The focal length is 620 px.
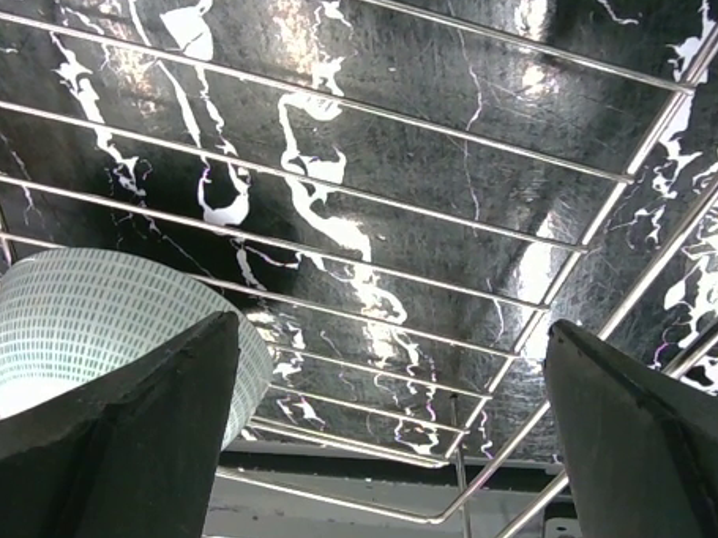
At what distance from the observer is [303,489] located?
0.385 m

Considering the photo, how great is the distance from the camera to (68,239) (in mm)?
270

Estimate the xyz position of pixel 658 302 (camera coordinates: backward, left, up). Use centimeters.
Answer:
(-23.1, -11.5, -1.3)

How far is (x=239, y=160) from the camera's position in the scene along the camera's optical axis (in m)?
0.217

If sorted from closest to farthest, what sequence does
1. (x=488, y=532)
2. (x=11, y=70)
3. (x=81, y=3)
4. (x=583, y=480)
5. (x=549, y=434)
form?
(x=583, y=480) → (x=81, y=3) → (x=11, y=70) → (x=549, y=434) → (x=488, y=532)

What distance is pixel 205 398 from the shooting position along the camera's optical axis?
127 mm

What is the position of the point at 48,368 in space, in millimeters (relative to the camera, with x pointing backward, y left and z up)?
(-213, 104, -33)

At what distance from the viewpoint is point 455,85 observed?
0.182 m

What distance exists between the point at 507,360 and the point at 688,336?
76mm

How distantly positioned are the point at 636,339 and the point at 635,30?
5.36 inches

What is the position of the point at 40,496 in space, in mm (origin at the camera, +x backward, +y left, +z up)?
(-70, 35, -25)

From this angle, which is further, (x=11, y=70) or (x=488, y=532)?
(x=488, y=532)

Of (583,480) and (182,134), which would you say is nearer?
(583,480)

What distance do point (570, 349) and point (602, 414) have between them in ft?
0.069

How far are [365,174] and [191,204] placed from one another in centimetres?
7.2

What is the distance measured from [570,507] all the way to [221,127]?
0.298 metres

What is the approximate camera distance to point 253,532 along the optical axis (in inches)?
19.06

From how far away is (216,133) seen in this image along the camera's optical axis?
212 millimetres

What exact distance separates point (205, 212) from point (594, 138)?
14.4 cm

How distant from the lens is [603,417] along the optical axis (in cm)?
10.6

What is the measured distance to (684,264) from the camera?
0.706 ft

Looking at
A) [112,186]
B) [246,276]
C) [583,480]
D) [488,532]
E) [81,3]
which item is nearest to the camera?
[583,480]

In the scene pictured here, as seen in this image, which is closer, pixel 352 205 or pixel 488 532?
pixel 352 205
